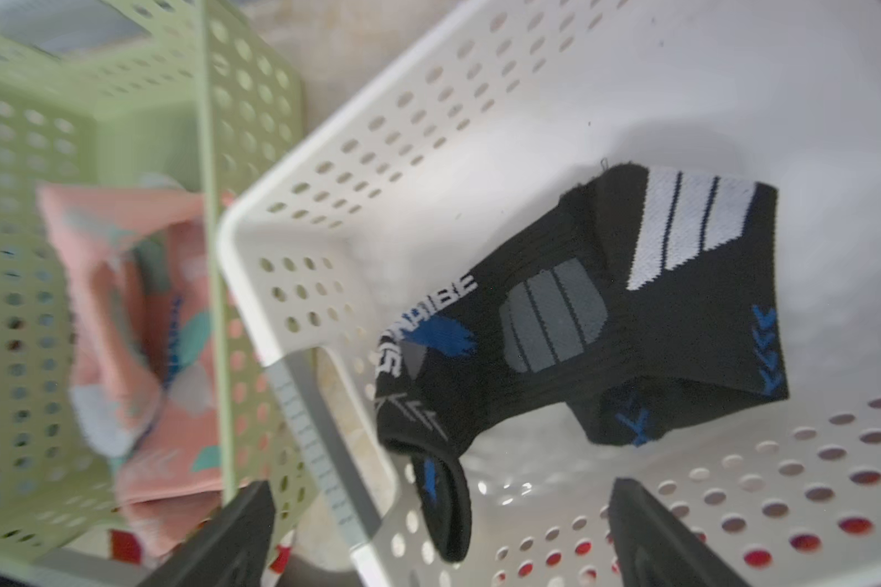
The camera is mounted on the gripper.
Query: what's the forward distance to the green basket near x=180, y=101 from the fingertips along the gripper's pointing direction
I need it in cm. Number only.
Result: 22.5
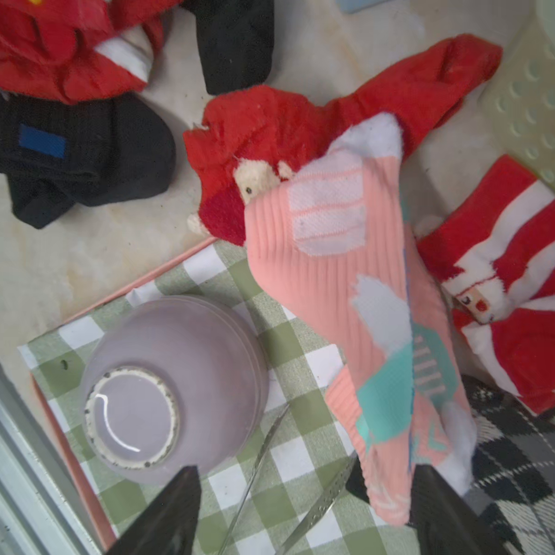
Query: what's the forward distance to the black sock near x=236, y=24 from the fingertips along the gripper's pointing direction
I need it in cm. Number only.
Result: 16.3
